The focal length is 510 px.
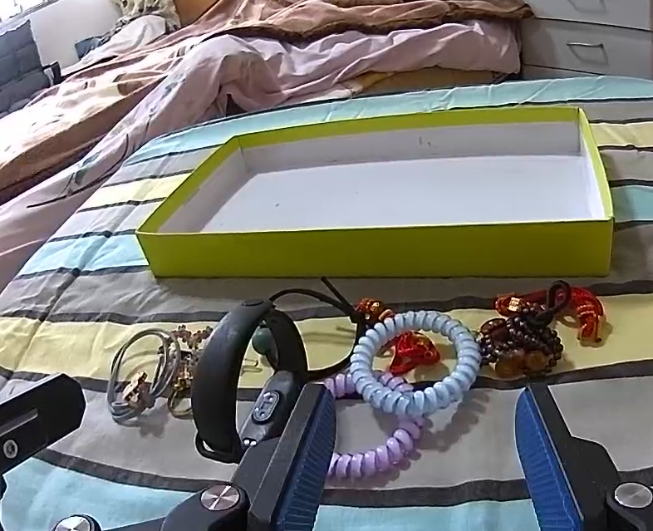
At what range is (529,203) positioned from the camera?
0.29 meters

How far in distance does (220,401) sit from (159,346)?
11.3 centimetres

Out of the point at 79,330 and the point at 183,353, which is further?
the point at 79,330

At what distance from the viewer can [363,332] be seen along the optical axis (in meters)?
0.24

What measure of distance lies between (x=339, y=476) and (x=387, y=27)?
1.12m

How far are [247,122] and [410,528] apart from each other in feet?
1.49

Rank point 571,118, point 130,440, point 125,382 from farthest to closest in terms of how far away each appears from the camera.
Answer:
point 571,118
point 125,382
point 130,440

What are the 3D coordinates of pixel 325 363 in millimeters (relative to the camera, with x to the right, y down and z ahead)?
(-1, 45, 234)

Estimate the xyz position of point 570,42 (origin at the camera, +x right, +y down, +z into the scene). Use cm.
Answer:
(59.9, -57.9, 110.9)

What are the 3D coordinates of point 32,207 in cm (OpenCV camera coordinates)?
(-44.7, -8.6, 67.6)

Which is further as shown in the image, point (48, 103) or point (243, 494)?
point (48, 103)

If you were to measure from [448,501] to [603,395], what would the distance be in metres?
0.07

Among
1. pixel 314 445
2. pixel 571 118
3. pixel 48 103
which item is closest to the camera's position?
pixel 314 445

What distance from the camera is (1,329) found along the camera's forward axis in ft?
1.07

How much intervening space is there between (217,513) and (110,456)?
172 mm

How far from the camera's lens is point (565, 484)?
7.5 centimetres

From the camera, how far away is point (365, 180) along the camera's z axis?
36.3 centimetres

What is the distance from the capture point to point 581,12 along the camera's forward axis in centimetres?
103.5

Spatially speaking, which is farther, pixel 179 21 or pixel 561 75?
pixel 179 21

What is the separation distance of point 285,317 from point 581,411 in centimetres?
12.8

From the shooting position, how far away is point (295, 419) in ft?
0.35

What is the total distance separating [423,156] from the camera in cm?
37.2

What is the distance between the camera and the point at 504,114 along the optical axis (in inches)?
13.43
